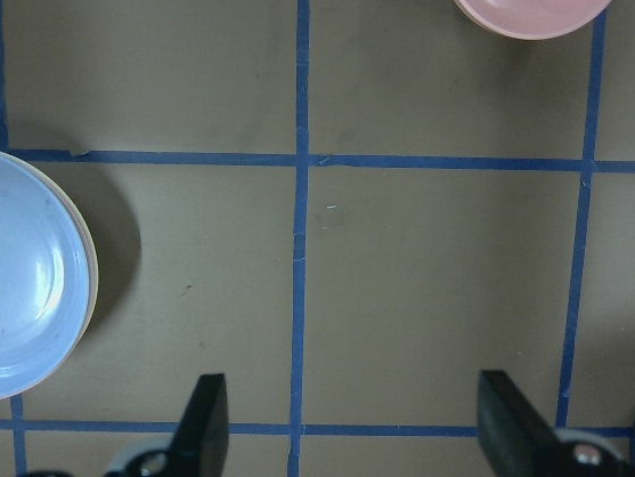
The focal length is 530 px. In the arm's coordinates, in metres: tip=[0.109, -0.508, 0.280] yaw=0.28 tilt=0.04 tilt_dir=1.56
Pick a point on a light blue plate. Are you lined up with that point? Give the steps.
Light blue plate: at (16, 265)
Where the gripper would land: (323, 245)
Gap right in the image ≈ -0.254 m
Gap up in the image ≈ -0.008 m
Image right, in the arm's axes = (cos(yaw), sin(yaw)) = (cos(0.28), sin(0.28)) = (0.961, 0.276)
Image up, in the arm's axes = (-sin(yaw), cos(yaw)) = (-0.276, 0.961)
Move = gap right × image right + gap up × image up = -0.254 × (0.961, 0.276) + (-0.008) × (-0.276, 0.961) = (-0.242, -0.078) m
New position = tip + move = (0.109, -0.508) + (-0.242, -0.078) = (-0.133, -0.586) m
Length of the move = √((-0.242)² + (-0.078)²) = 0.254 m
Lined up (within 0.02 m)? 0.254 ≥ 0.02, so no
